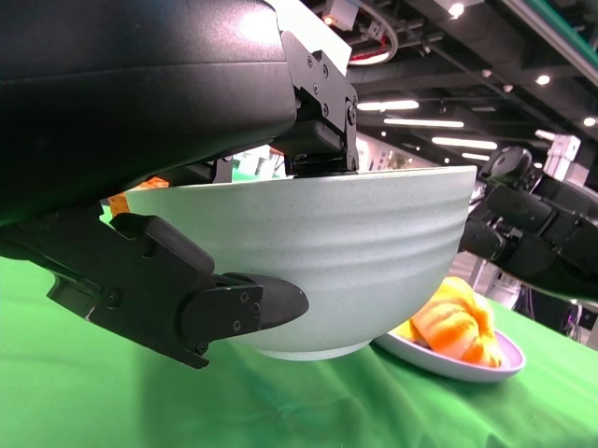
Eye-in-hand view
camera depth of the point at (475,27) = 442.8 cm
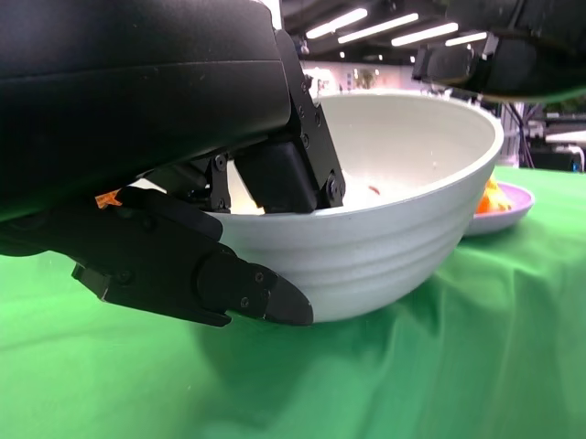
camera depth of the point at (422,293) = 21.7 cm
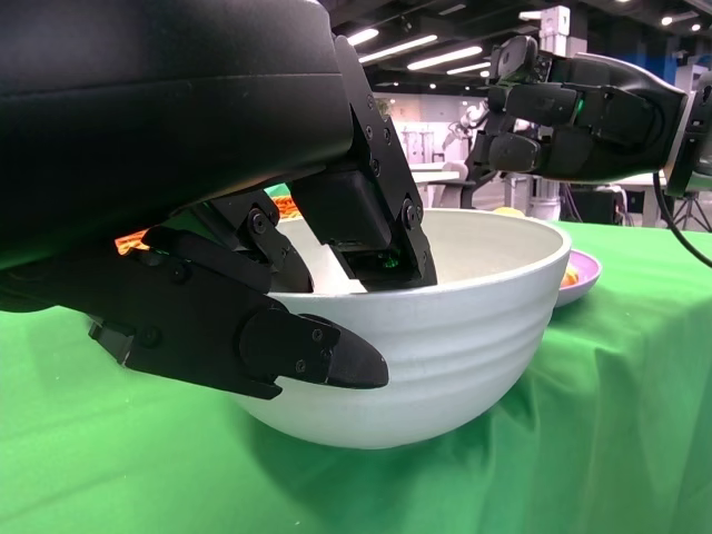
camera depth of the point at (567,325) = 33.3 cm
